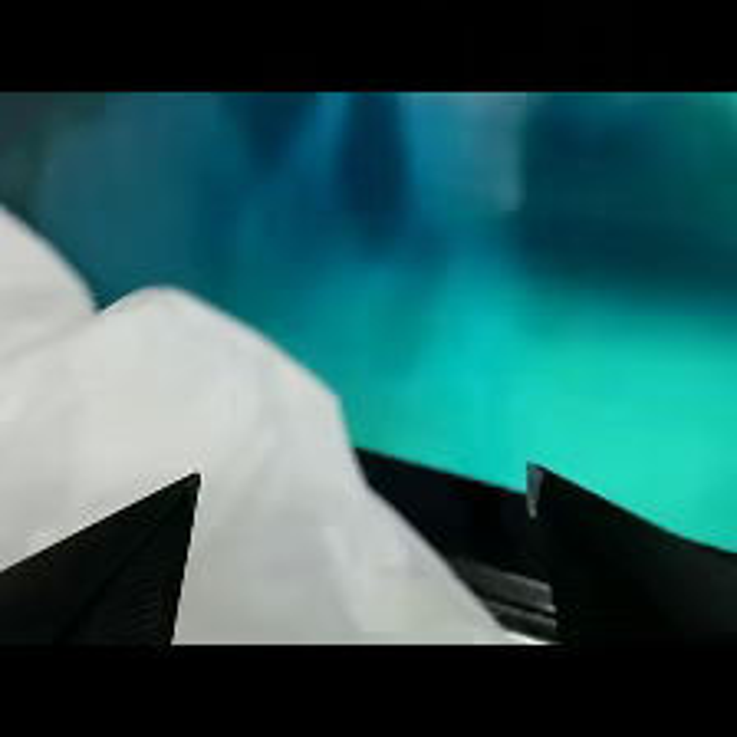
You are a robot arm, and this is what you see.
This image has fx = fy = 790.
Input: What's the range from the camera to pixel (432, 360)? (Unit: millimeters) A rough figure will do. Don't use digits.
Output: Three hundred forty-eight millimetres
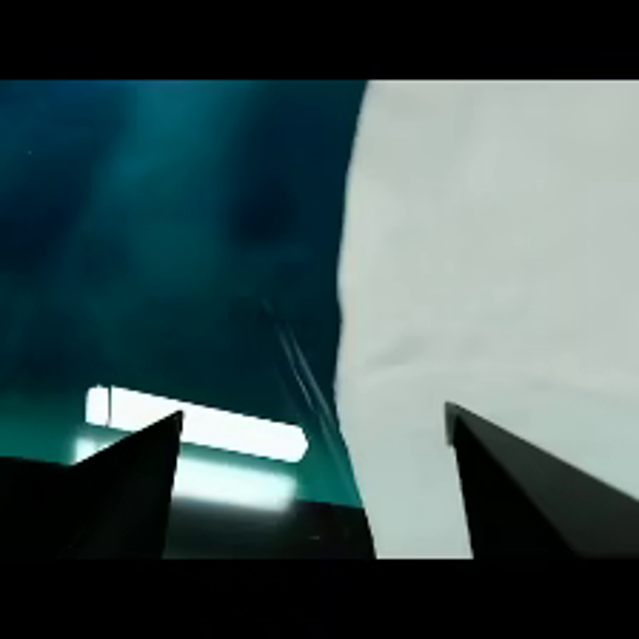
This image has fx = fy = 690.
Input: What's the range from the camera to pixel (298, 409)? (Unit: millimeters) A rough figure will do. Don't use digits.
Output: Two hundred thirty millimetres
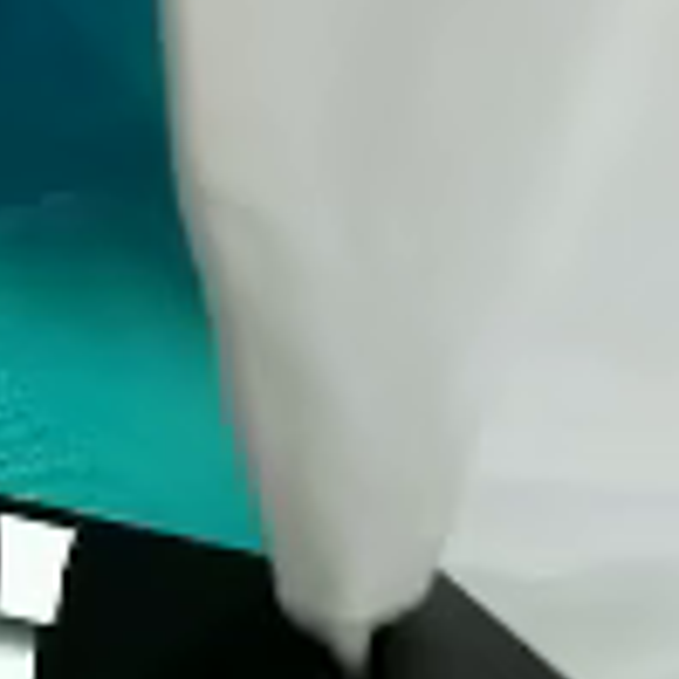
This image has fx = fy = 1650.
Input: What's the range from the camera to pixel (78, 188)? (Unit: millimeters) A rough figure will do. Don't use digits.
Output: One hundred eighty-four millimetres
